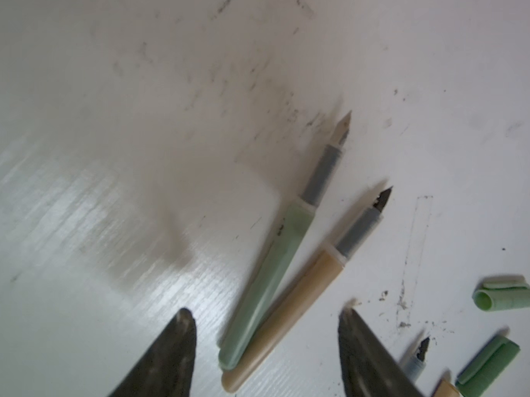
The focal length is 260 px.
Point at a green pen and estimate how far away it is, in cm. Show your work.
Pixel: (300, 211)
Edges: (222, 368), (350, 114)
Apparent size = √((350 − 222)² + (368 − 114)²) = 284 px
Real size ≈ 12.8 cm
Distance from the camera = focal length × real size ÷ apparent size = 260 × 12.8 ÷ 284 = 11.7 cm
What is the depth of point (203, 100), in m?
0.10
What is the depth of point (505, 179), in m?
0.17
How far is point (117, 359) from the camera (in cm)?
11.2
